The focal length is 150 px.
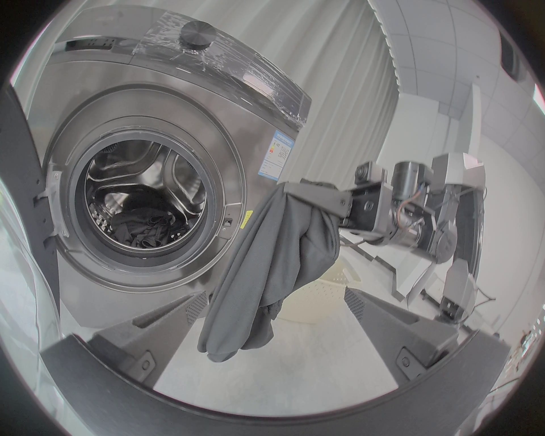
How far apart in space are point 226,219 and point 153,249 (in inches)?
9.25

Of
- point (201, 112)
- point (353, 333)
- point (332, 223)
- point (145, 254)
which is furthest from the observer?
point (353, 333)

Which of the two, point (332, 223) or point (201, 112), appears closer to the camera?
point (332, 223)

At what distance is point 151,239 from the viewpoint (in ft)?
1.187

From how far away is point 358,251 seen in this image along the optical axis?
2.212 meters

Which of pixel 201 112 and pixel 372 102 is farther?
pixel 372 102

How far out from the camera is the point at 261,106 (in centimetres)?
24.6

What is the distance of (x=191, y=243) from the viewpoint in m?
0.343

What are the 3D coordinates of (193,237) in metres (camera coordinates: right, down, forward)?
(-0.206, 0.051, 0.356)

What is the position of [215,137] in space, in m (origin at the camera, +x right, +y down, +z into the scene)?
(-0.105, -0.147, 0.241)

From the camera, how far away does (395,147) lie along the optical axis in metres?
1.760

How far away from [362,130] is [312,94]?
2.905 ft

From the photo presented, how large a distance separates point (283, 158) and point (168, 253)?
0.398 meters

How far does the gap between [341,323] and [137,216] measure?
3.743ft

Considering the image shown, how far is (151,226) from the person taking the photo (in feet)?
1.306

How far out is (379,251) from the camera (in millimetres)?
2086

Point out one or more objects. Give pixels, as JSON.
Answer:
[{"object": "garment", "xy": [273, 267]}]

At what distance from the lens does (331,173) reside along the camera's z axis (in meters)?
1.311
